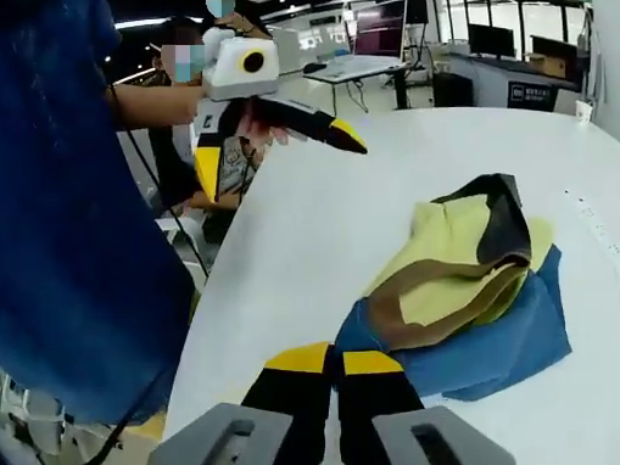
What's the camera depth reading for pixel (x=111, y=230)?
9.5 inches from the camera.
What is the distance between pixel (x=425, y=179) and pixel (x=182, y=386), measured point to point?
Around 18.0 inches.
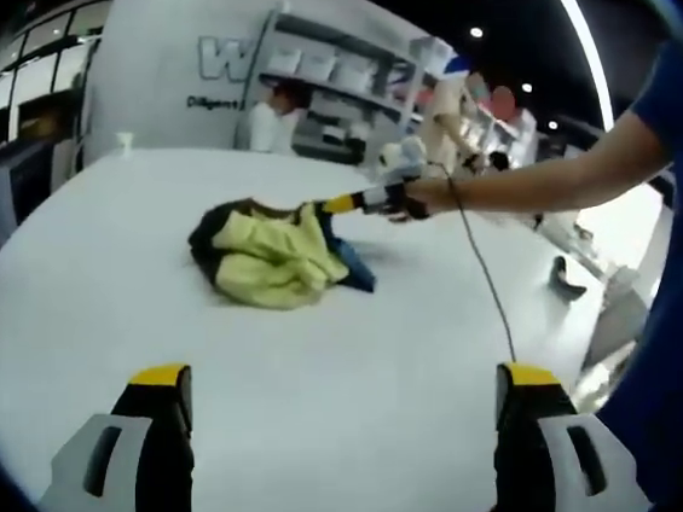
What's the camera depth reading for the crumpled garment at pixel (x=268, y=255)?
12.4 inches from the camera.
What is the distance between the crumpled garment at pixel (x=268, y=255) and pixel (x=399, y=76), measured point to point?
Around 129.3 inches.
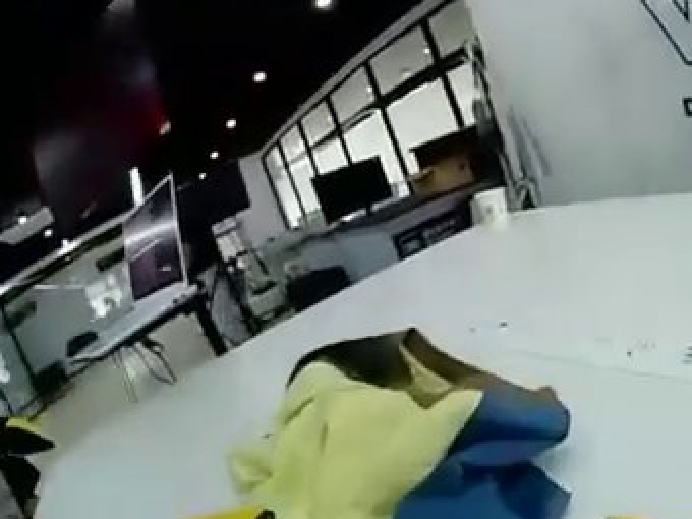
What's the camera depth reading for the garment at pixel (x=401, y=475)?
8.1 inches from the camera.
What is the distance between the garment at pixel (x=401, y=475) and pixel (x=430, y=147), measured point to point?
Around 151.5 inches.
